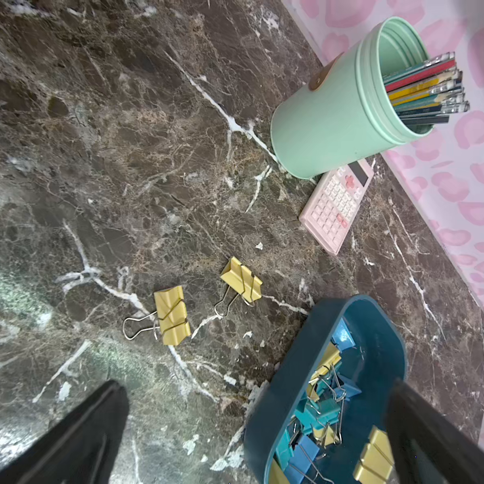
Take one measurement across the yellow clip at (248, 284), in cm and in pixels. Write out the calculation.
True span ≈ 5.2 cm
Edges: (226, 265), (261, 296)
Apparent span = √((261 - 226)² + (296 - 265)²) = 47 px
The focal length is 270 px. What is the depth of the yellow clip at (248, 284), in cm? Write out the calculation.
Depth = focal length × true span / apparent span = 270 × 5.2 / 47 = 29.9 cm
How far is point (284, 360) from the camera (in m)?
0.338
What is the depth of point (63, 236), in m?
0.236
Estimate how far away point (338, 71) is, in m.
0.268
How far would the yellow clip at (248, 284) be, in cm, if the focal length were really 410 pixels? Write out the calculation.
Depth = focal length × true span / apparent span = 410 × 5.2 / 47 = 45.4 cm
